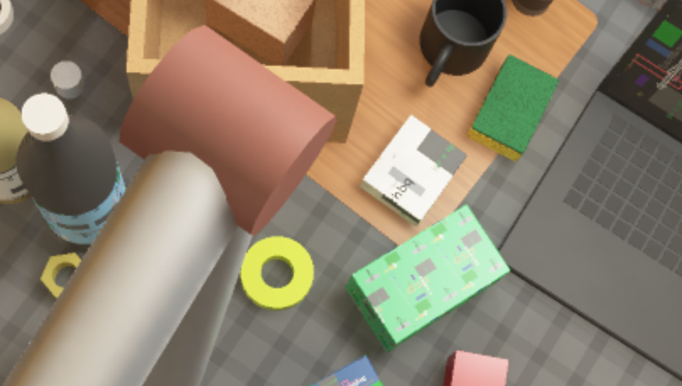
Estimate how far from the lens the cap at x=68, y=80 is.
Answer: 115.4 cm
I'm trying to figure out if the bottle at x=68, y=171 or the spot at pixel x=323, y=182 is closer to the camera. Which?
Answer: The bottle at x=68, y=171
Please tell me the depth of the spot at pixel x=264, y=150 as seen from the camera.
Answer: 46.2 cm
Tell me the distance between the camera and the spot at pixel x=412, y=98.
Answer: 120.9 cm
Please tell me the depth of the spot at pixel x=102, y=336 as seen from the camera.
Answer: 45.6 cm
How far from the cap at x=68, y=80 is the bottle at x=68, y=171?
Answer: 24.5 cm
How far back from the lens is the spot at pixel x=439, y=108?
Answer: 120.8 cm
